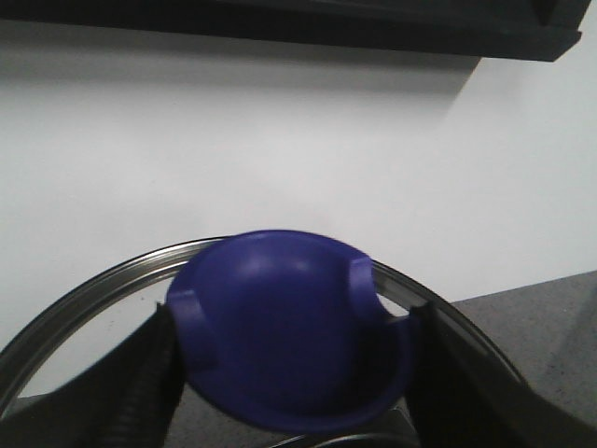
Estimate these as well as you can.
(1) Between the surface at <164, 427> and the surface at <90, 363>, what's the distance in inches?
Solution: 12.6
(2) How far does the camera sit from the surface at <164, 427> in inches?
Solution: 3.8
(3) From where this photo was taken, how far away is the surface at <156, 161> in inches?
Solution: 12.2
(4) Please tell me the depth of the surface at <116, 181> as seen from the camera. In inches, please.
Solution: 12.0
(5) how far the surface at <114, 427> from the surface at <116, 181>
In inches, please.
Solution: 10.1
